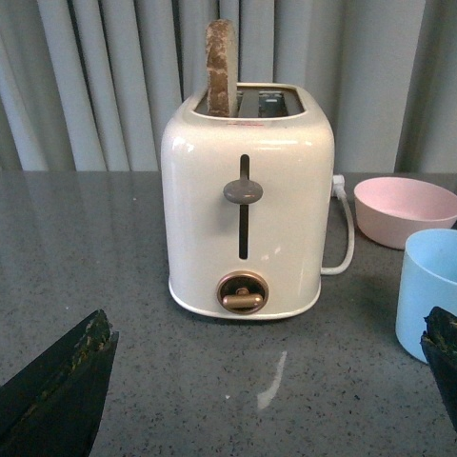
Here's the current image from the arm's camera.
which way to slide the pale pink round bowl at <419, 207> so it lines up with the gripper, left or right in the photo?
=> Left
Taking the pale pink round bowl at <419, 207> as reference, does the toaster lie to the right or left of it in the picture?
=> Left
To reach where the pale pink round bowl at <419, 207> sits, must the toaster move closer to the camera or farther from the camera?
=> Farther
